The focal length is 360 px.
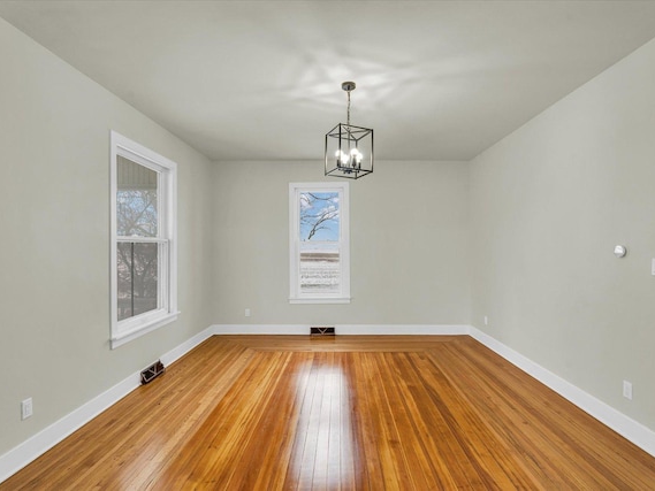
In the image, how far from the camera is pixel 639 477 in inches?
80.2

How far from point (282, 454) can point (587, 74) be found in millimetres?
3573

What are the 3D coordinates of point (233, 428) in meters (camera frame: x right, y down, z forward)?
(-0.71, 1.37, 2.69)

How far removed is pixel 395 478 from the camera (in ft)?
6.77

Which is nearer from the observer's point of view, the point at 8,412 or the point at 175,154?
the point at 8,412

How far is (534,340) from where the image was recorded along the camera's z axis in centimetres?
366

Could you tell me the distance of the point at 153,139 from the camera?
12.6 ft

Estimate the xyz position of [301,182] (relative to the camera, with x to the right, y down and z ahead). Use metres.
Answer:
(-0.41, -0.98, 5.53)

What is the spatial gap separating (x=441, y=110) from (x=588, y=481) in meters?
3.09

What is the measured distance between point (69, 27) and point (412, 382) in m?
3.86

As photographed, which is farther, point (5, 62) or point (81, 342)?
point (81, 342)

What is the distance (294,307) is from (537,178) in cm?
369

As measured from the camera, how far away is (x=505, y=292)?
4.32 metres

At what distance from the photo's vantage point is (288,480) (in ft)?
6.83

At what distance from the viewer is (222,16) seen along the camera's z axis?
209 cm

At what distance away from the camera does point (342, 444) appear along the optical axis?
244 cm

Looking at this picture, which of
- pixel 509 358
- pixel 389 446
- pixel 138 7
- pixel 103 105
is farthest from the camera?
pixel 509 358

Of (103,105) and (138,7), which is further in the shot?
(103,105)

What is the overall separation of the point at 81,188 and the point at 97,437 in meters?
1.85

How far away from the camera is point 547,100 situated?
3.19m

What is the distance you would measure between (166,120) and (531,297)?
4.31 meters

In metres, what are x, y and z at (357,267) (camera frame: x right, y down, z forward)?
(0.47, 0.34, 5.50)

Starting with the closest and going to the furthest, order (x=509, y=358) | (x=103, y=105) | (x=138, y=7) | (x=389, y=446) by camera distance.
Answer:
(x=138, y=7) < (x=389, y=446) < (x=103, y=105) < (x=509, y=358)
